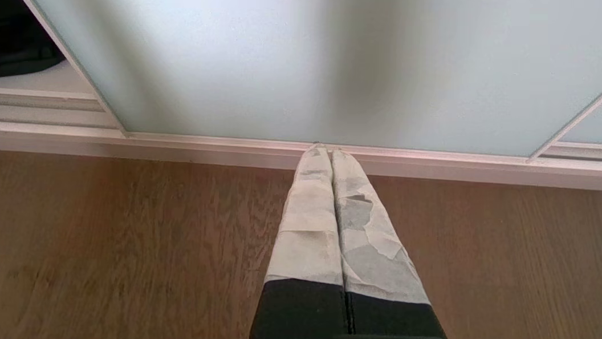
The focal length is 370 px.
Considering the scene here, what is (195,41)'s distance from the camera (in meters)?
0.535

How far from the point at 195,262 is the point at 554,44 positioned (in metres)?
0.690

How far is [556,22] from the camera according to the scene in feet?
1.562

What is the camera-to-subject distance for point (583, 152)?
774 mm

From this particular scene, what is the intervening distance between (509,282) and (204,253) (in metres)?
0.614

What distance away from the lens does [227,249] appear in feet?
2.389

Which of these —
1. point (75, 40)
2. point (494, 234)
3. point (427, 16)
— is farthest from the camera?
point (494, 234)

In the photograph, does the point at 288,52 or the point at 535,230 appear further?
the point at 535,230

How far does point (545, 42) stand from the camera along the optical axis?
503mm

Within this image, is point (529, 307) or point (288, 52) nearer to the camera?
point (288, 52)

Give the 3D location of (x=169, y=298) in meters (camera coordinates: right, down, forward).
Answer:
(-0.249, 0.244, 0.679)

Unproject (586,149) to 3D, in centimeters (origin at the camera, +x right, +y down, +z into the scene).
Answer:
(60.1, -4.1, 77.3)

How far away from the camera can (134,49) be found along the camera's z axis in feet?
1.803

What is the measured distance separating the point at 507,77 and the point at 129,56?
581 mm

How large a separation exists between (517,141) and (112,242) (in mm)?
821

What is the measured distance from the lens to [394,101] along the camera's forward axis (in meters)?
0.622

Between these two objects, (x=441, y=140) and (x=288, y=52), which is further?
(x=441, y=140)

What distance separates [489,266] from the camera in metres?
0.746

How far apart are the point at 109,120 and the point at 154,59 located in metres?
0.274

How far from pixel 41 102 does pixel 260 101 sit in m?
0.514

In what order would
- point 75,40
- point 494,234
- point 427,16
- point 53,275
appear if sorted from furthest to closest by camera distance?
point 494,234
point 53,275
point 75,40
point 427,16

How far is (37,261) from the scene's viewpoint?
0.697m

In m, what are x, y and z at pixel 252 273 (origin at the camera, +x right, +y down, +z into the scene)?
(-0.096, 0.203, 0.709)
